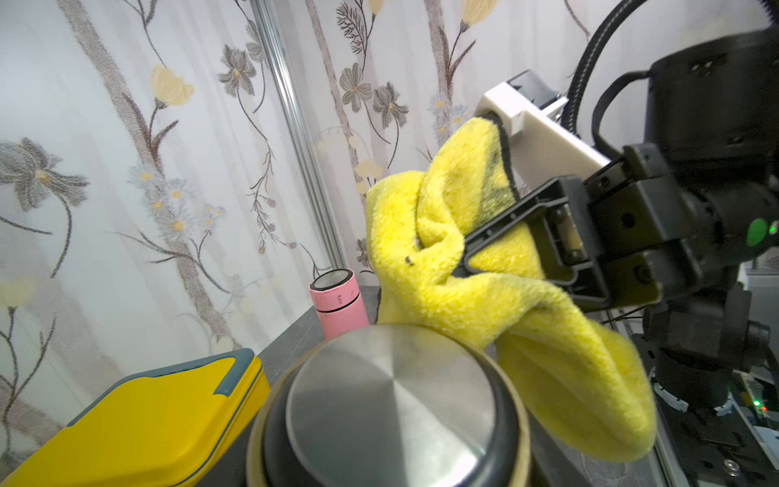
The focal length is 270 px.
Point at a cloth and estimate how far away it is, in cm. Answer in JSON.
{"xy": [572, 366], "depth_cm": 11.5}
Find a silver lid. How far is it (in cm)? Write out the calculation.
Pixel: (390, 403)
Endpoints: (287, 405), (495, 405)
Apparent size = 495 - 287 = 208 px
True size: about 5.2 cm
Depth = focal length * true size / apparent size = 270 * 5.2 / 208 = 6.8 cm
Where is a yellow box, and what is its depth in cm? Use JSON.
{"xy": [160, 427], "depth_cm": 28.6}
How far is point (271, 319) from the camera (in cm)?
69.9
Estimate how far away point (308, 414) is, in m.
0.066
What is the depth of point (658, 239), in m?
0.110
